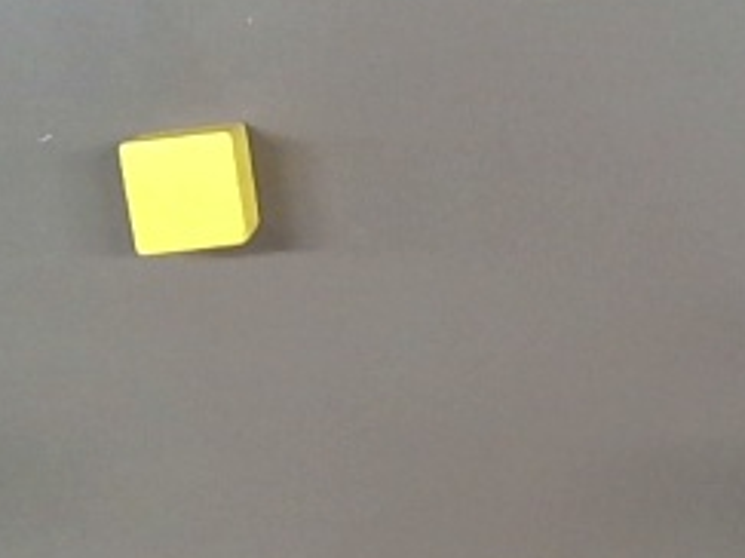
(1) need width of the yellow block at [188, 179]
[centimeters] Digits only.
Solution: 5.5
